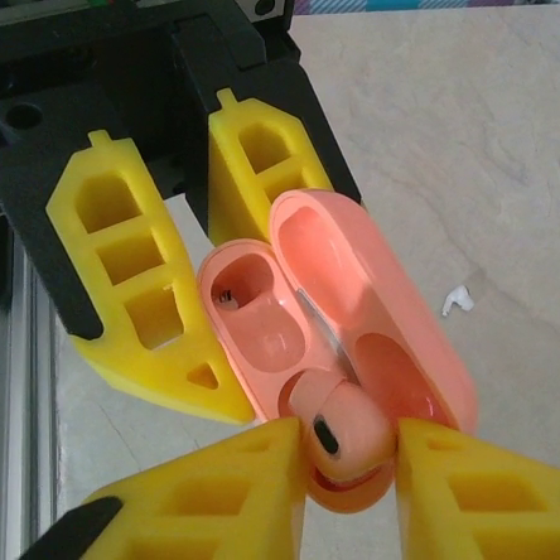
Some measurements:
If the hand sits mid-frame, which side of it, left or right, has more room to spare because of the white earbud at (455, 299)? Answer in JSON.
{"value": "left"}
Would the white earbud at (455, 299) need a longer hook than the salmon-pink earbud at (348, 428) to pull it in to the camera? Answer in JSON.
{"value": "yes"}
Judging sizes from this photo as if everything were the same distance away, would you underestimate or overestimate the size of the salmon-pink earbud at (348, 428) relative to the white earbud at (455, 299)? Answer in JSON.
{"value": "overestimate"}
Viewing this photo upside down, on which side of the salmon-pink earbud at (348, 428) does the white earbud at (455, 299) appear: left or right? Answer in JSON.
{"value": "left"}
